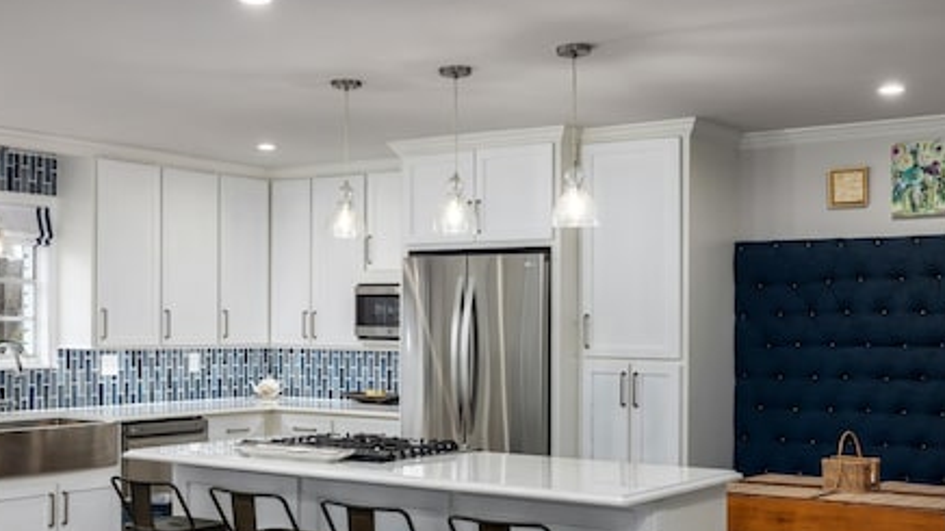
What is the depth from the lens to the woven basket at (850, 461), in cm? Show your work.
Edges: (850, 430), (850, 492)
Actual size across the line of sight ~ 27.0 cm
Size in pixels = 492 - 430 = 62 px
Focal length ~ 1220 px
Distance from the camera = focal length * actual size / size in pixels = 1220 * 27.0 / 62 = 531.3 cm
